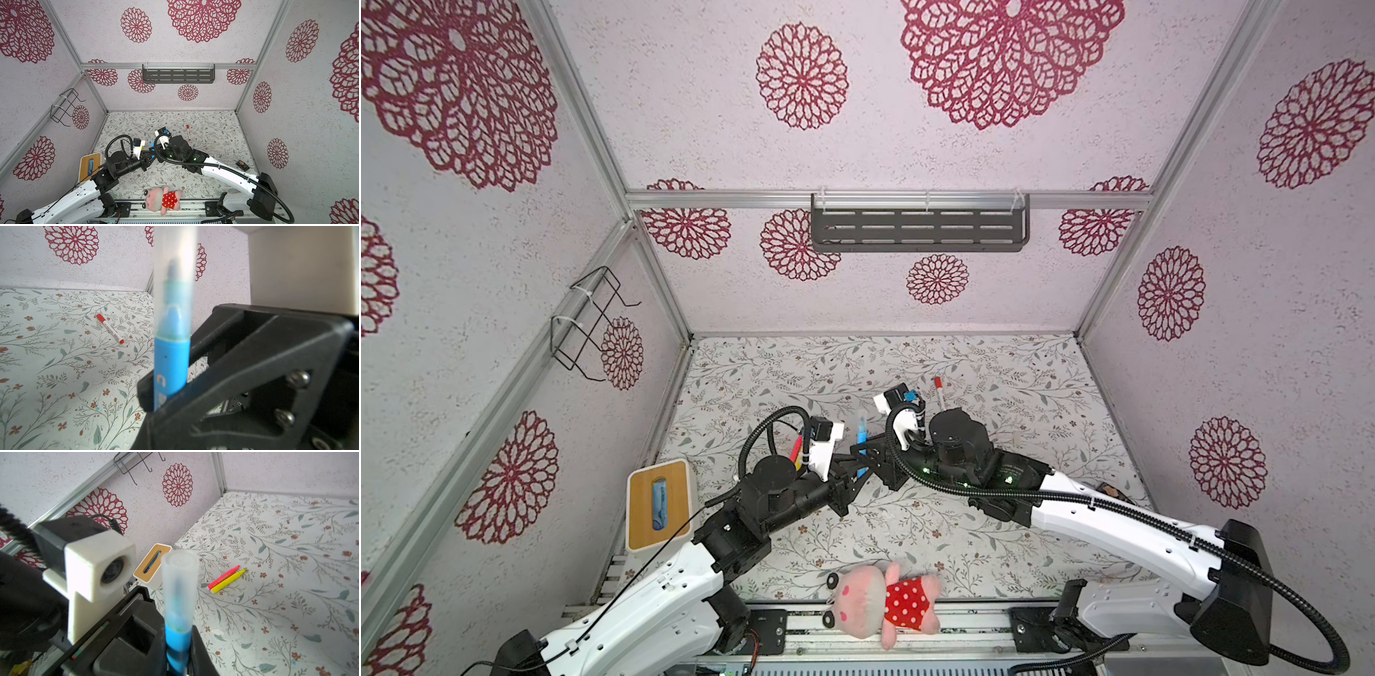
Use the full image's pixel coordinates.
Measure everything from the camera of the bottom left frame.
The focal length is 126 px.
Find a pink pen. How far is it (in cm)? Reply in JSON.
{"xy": [223, 578], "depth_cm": 38.8}
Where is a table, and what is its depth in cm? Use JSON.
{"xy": [291, 626], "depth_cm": 26.7}
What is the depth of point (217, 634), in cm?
32.2
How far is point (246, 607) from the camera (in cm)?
32.7
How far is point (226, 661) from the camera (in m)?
0.28
